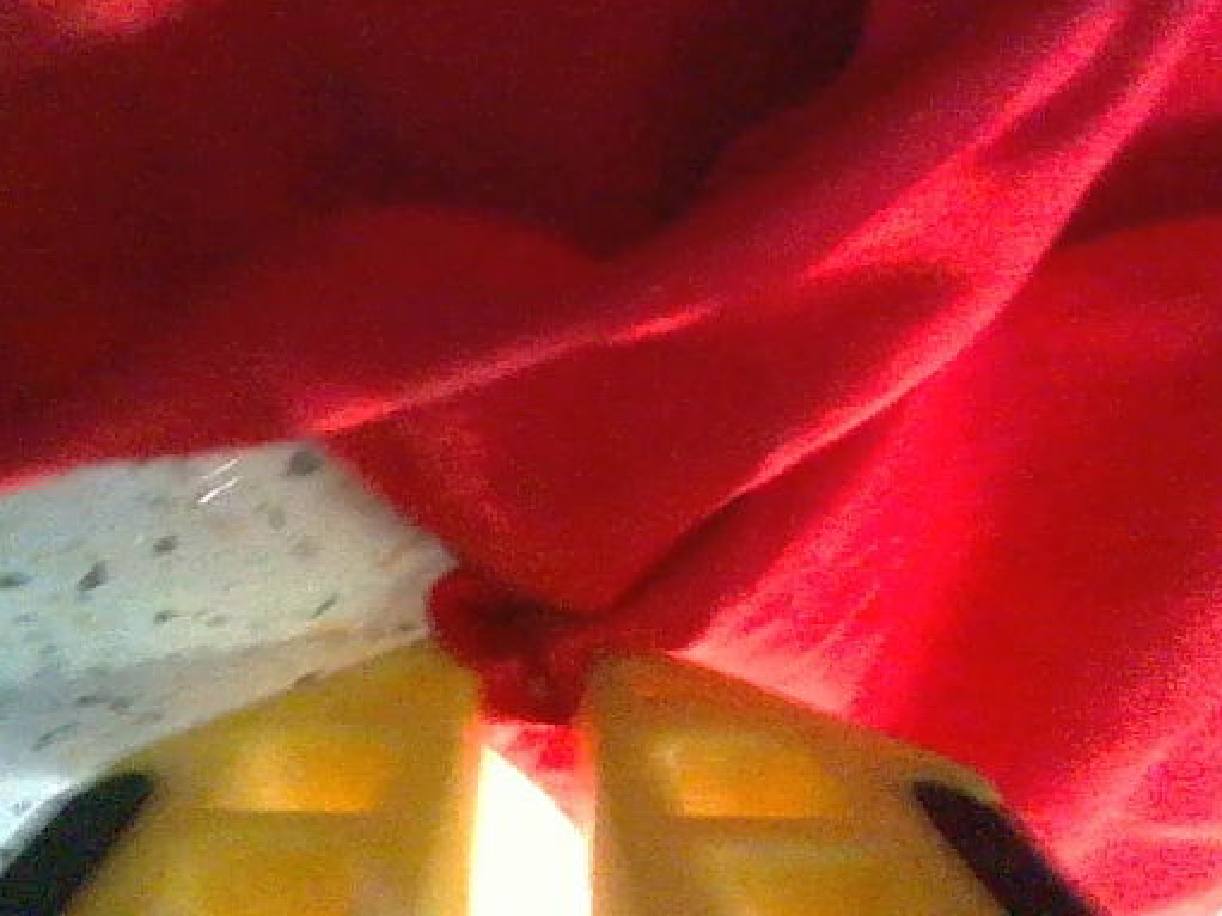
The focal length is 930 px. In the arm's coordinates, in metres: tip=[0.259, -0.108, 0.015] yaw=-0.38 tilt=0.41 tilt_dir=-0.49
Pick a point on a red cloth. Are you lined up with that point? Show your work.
Red cloth: at (737, 180)
Spot straight below the gripper: (529, 682)
Error right in the picture ≈ 0.017 m
Error up in the picture ≈ 0.052 m
Picture right, in the arm's axes = (cos(yaw), sin(yaw)) = (cos(-0.38), sin(-0.38)) = (0.929, -0.371)
Picture up, in the arm's axes = (-sin(yaw), cos(yaw)) = (0.371, 0.929)
Move = error right · picture right + error up · picture up = 0.017 · (0.929, -0.371) + 0.052 · (0.371, 0.929) = (0.035, 0.042) m
New position = tip + move = (0.259, -0.108) + (0.035, 0.042) = (0.294, -0.066) m
Length of the move = √(0.035² + 0.042²) = 0.055 m
Lined up (within 0.02 m)? 0.055 ≥ 0.02, so no
